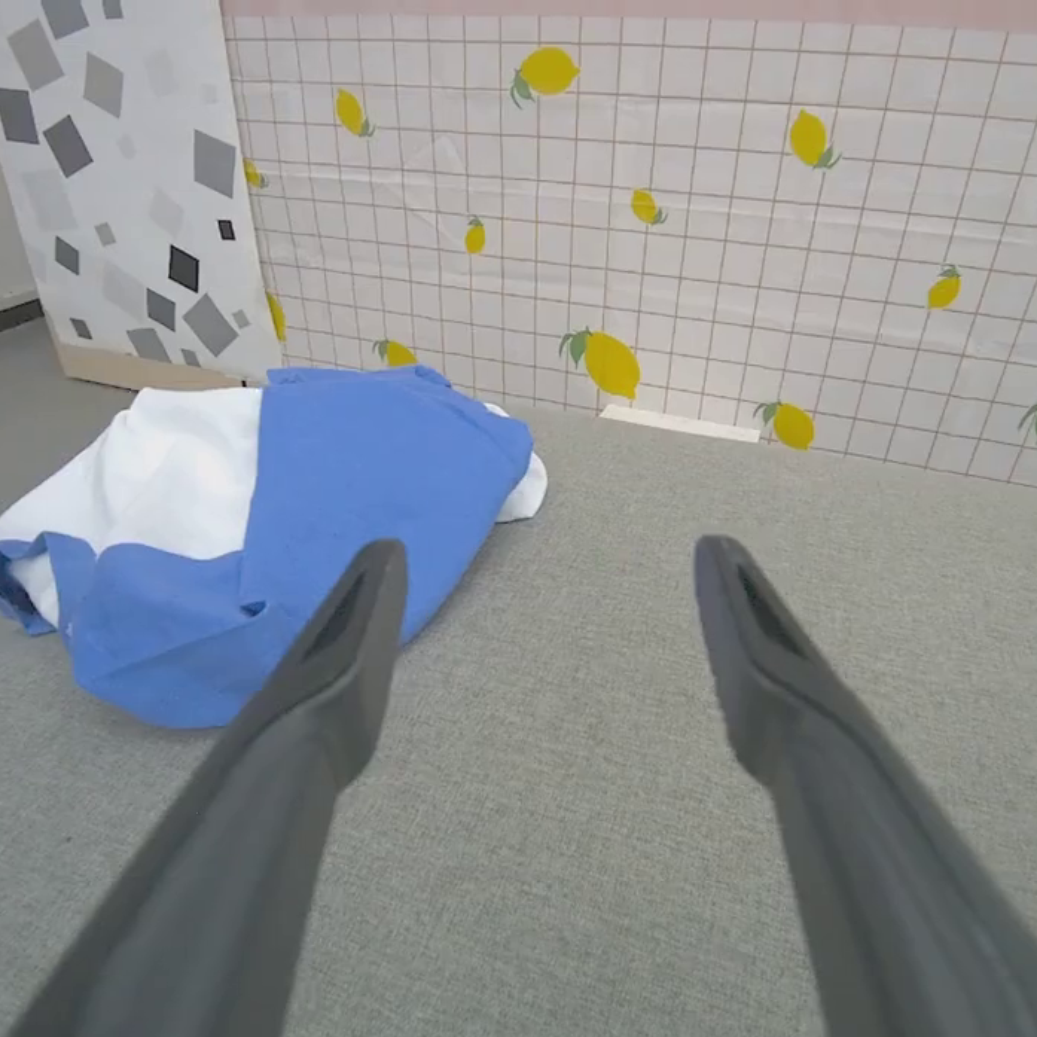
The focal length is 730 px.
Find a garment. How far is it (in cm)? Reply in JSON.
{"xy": [176, 548], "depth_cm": 31.6}
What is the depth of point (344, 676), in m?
0.086
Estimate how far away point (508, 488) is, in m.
0.355
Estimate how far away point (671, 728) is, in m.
0.278
